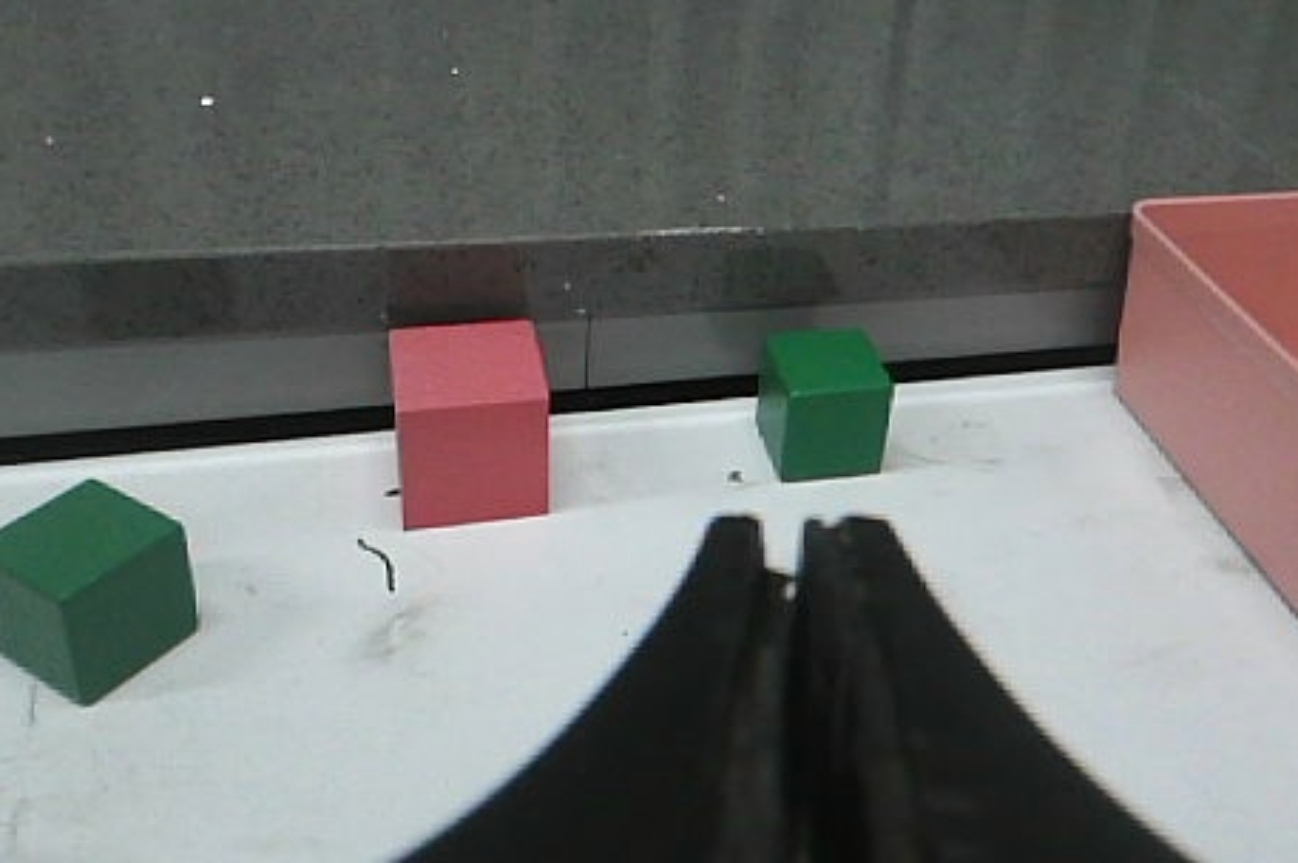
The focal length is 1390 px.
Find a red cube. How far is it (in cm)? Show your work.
Position in the image: (467, 378)
Endpoints: (466, 326), (480, 521)
Span in pixels = sqrt((480 - 466)^2 + (521 - 326)^2) = 196 px
True span ≈ 8.2 cm
Depth = focal length * true span / span in pixels = 1390 * 8.2 / 196 = 58.2 cm
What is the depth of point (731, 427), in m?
0.65
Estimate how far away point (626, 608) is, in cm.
54.4
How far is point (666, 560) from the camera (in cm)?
57.1
